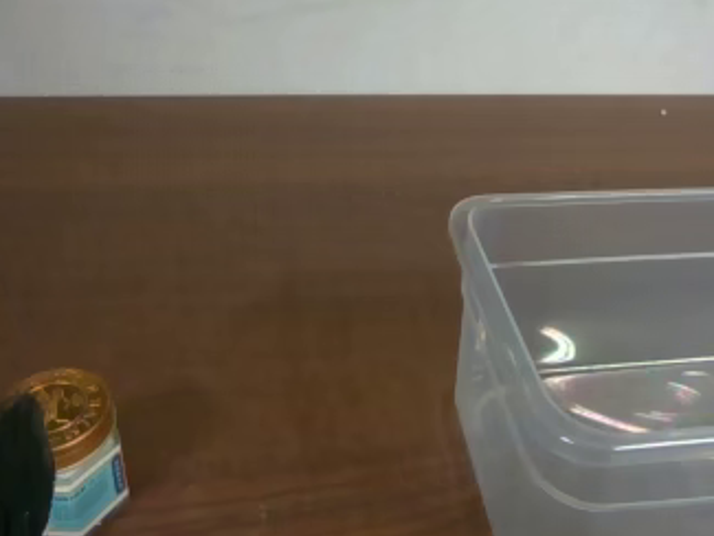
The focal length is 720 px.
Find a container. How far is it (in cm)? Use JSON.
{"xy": [660, 299], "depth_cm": 33.2}
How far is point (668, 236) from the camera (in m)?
0.315
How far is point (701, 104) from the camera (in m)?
0.682
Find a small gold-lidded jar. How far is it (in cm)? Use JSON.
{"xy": [71, 392], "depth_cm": 24.9}
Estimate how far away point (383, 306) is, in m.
0.387
